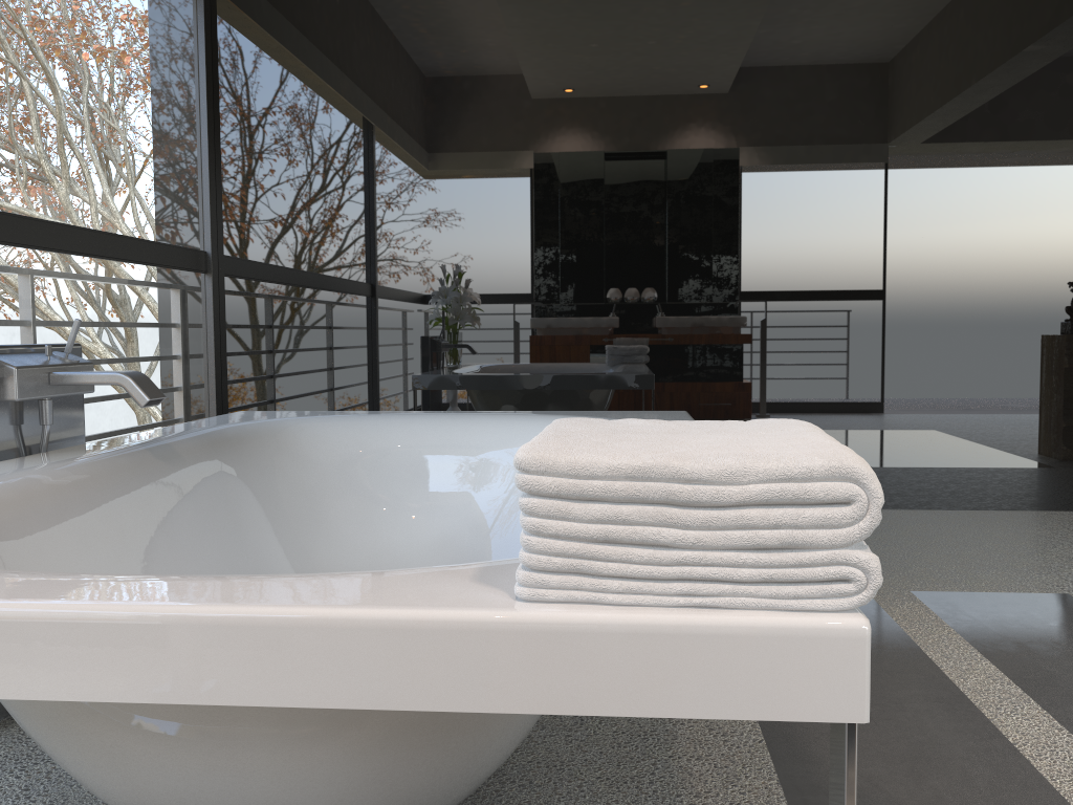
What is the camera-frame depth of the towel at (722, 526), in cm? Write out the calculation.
Edge pixels: (519, 508), (881, 517)
Actual span parallel to the image plane ≈ 35.7 cm
Span in the image = √((881 − 519)² + (517 − 508)²) = 362 px
Focal length ≈ 930 px
Depth = focal length × actual span / span in the image = 930 × 35.7 / 362 = 91.7 cm
